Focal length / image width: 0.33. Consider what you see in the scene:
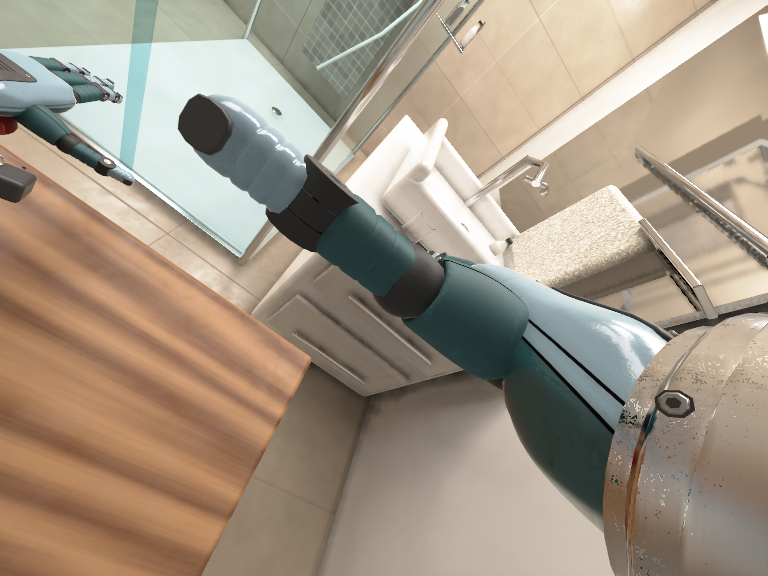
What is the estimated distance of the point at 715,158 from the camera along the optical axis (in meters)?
0.88

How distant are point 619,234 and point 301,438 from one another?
1384 millimetres

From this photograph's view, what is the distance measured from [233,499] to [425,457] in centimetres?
82.1

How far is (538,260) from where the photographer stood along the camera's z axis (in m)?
1.04

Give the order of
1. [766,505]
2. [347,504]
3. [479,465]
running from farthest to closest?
[347,504]
[479,465]
[766,505]

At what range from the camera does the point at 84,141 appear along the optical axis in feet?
3.46

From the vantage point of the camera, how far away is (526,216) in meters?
1.45

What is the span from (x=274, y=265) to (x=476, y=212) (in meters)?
1.03

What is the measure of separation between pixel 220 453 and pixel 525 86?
265.5 centimetres

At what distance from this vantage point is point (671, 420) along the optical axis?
0.122 feet

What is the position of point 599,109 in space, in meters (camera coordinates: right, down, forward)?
(1.349, -1.117, 1.733)

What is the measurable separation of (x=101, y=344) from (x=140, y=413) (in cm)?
9.3

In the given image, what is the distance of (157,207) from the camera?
117.4 centimetres

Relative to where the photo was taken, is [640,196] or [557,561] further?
[640,196]

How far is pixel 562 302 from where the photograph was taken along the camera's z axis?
0.07 meters

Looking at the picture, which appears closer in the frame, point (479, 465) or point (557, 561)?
point (557, 561)

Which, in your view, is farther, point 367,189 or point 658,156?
point 658,156

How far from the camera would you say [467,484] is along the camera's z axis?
2.744 feet

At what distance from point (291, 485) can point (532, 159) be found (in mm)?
1519

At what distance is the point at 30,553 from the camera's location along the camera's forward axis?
24.0 cm

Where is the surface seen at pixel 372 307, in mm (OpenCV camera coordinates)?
(-38, 64, 915)

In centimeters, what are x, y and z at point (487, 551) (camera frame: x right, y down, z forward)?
(26.0, 66.1, 69.5)

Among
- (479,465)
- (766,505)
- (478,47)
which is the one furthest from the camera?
(478,47)
